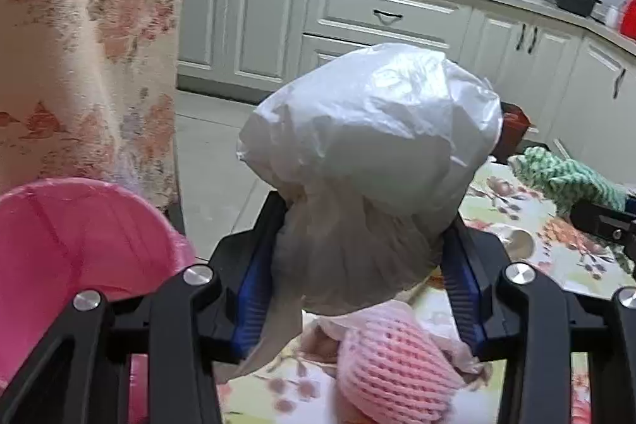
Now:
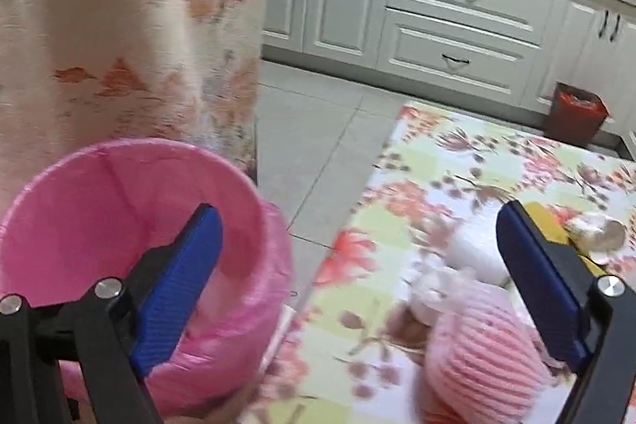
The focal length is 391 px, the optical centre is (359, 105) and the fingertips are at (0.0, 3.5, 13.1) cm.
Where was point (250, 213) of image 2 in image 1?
[163, 244]
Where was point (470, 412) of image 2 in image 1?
[386, 420]
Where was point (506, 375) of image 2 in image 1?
[413, 382]
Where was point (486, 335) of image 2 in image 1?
[387, 347]
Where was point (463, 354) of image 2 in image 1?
[367, 366]
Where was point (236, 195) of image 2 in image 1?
[150, 229]
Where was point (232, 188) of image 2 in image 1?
[146, 222]
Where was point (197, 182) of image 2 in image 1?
[117, 218]
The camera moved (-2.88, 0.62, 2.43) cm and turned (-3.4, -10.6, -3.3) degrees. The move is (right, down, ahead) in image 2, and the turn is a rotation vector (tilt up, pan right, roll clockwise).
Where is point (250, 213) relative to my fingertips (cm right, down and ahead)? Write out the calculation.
Same point in image 1: (163, 244)
Lens distortion: too large to triangulate
Depth ~ 30.5 cm
Right of the camera ~ -9.0 cm
Down from the camera ~ 8.9 cm
From the fingertips = (right, down, depth) - fingertips = (-9.0, 8.9, 30.5) - (0.0, 3.5, 13.1) = (-9.0, 5.4, 17.4) cm
Would the fingertips close on that exact spot? no
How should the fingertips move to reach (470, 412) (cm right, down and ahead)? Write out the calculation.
Same point in image 1: (386, 420)
Lens distortion: too large to triangulate
Depth ~ 19.1 cm
Right of the camera ~ 7.3 cm
Down from the camera ~ 20.3 cm
From the fingertips = (right, down, depth) - fingertips = (7.3, 20.3, 19.1) - (0.0, 3.5, 13.1) = (7.3, 16.8, 6.0) cm
Would the fingertips close on that exact spot? no
